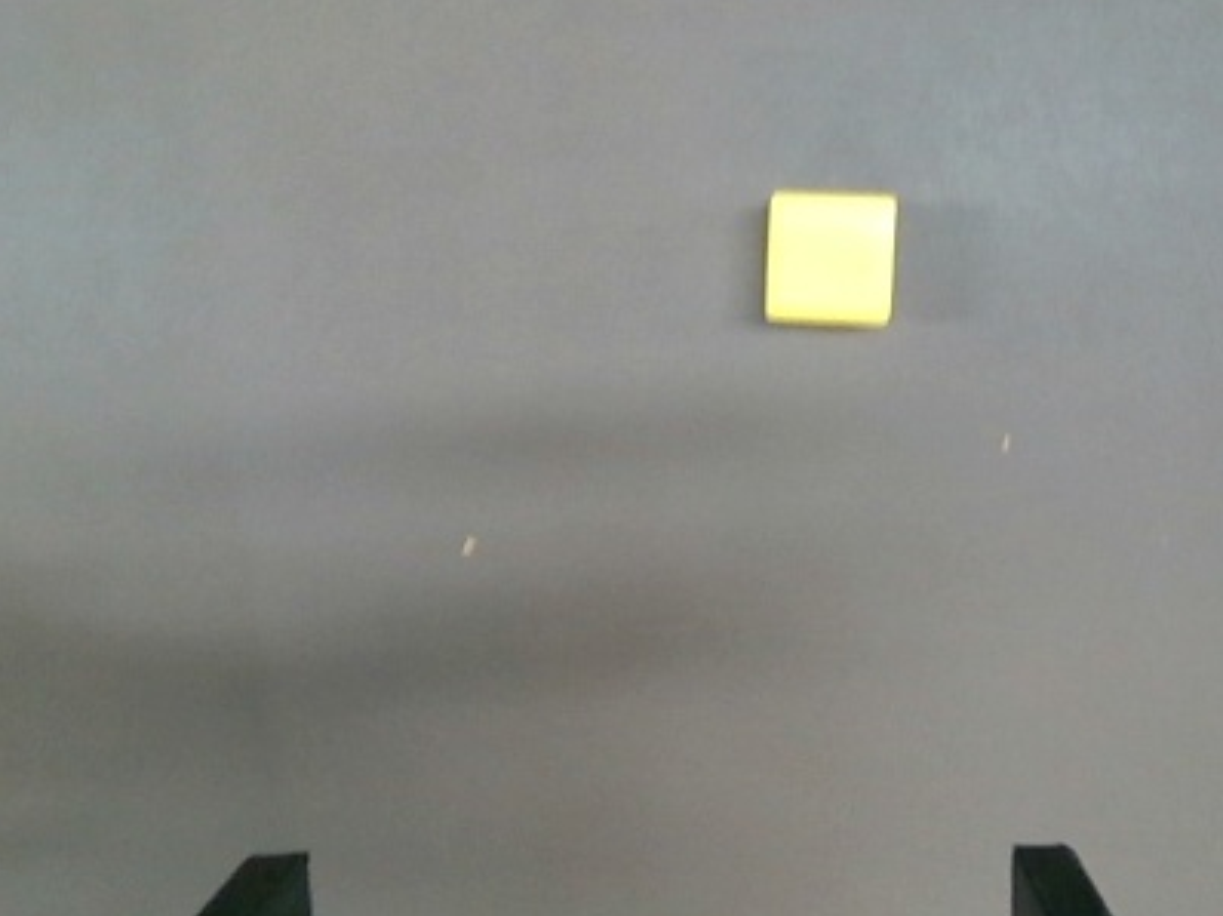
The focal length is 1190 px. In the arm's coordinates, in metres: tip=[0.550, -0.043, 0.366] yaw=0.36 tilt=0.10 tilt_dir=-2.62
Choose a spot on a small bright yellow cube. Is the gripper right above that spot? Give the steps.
Small bright yellow cube: pixel (834, 241)
Spot straight below the gripper: (788, 462)
Offset right in the picture ≈ 0.020 m
Offset up in the picture ≈ 0.096 m
Picture right, in the arm's axes = (cos(yaw), sin(yaw)) = (cos(0.36), sin(0.36)) = (0.936, 0.352)
Picture up, in the arm's axes = (-sin(yaw), cos(yaw)) = (-0.352, 0.936)
Move = offset right × picture right + offset up × picture up = 0.020 × (0.936, 0.352) + 0.096 × (-0.352, 0.936) = (-0.015, 0.097) m
Goal = tip + move = (0.550, -0.043) + (-0.015, 0.097) = (0.535, 0.054) m
Distance to move = √((-0.015)² + 0.097²) = 0.098 m
Lined up (within 0.02 m)? 0.098 ≥ 0.02, so no
